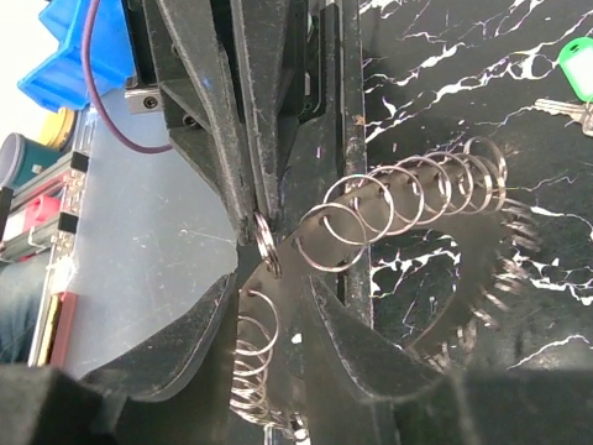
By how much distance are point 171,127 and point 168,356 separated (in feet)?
0.447

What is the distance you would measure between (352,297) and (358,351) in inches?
11.64

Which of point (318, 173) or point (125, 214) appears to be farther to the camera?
point (125, 214)

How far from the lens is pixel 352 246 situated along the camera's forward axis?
178 mm

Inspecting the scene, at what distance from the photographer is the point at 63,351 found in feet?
2.128

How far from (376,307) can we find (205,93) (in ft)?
0.811

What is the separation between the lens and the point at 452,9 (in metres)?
0.388

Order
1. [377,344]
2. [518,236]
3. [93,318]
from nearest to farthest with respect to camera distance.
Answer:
[377,344] < [518,236] < [93,318]

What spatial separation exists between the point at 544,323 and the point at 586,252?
0.151ft

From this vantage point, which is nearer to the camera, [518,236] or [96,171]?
[518,236]

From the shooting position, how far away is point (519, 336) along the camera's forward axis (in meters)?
0.289

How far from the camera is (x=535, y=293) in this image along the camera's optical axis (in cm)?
29.0

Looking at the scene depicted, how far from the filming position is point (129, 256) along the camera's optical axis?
616 mm

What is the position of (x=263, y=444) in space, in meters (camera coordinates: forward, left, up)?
(0.386, 0.026, -0.178)

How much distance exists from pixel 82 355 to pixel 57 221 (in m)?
0.232

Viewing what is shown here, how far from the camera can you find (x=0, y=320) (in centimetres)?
86.2

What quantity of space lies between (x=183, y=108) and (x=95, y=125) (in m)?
0.716

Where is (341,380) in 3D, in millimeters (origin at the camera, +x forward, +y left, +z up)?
(72, -7, -23)

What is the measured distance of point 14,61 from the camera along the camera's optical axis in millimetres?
2202

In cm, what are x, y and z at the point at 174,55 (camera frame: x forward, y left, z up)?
(18.1, 4.6, 6.3)

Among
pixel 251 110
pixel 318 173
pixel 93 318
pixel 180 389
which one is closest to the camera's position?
pixel 180 389

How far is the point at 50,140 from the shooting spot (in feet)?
7.133

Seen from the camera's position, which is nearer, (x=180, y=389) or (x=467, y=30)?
(x=180, y=389)
